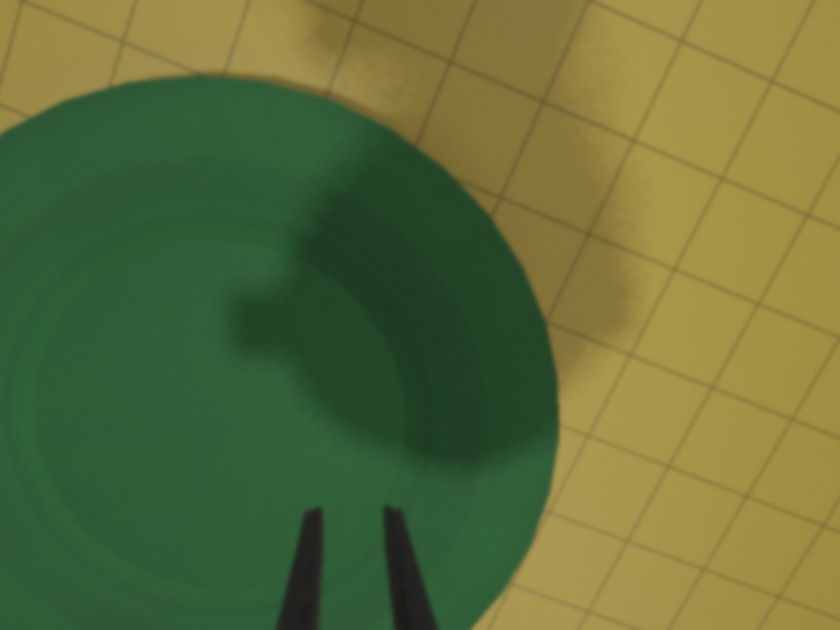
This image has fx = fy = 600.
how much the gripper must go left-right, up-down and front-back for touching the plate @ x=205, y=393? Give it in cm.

4.3 cm left / 1.2 cm up / 5.1 cm forward.

